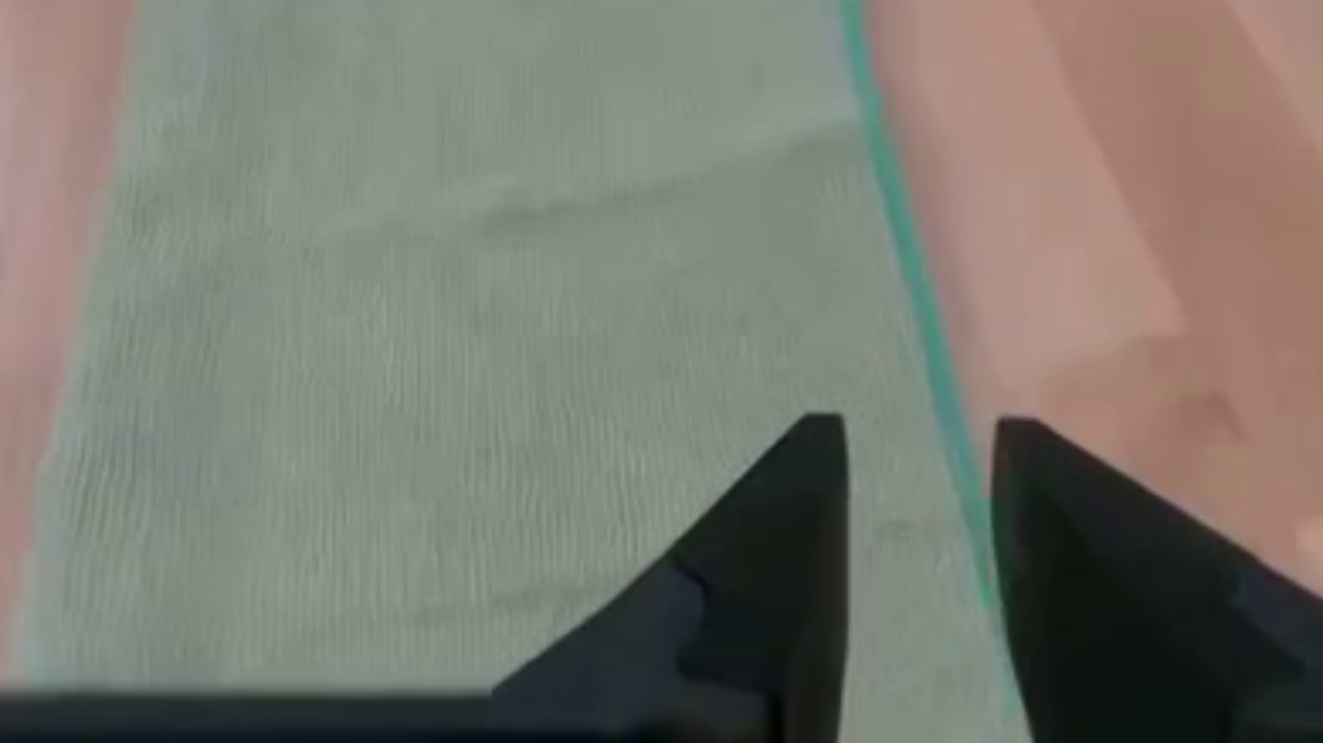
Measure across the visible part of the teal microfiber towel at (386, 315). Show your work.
Real span ≈ 20.9 cm
Opposite edges: (86, 315), (927, 315)
Span in the image = 927 - 86 = 841 px
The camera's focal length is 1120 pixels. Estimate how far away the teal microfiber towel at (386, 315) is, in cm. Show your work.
Depth = focal length * real span / span in the image = 1120 * 20.9 / 841 = 27.8 cm
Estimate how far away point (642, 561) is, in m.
0.23
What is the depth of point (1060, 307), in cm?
25.2
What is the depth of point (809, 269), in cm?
26.3
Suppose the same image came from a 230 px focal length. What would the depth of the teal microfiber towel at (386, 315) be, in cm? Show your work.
Depth = focal length * real span / span in the image = 230 * 20.9 / 841 = 5.7 cm
